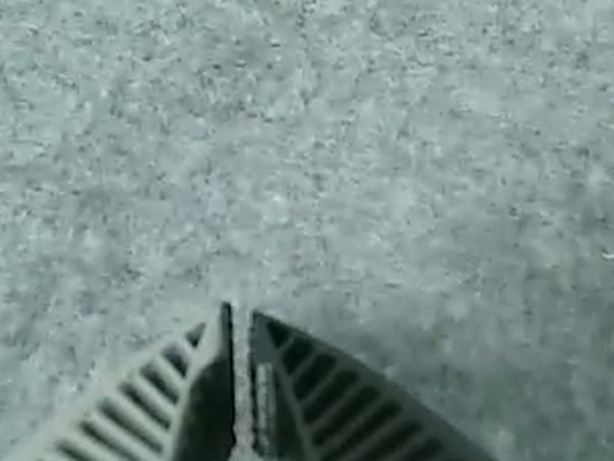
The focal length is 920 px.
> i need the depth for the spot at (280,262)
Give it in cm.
roughly 17.4 centimetres
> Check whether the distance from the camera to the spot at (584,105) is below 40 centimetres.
yes
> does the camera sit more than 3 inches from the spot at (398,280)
yes
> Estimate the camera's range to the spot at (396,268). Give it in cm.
roughly 17.5 centimetres
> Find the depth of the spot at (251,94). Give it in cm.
roughly 18.8 centimetres
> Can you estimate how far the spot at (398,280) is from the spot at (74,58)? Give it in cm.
roughly 8.0 centimetres
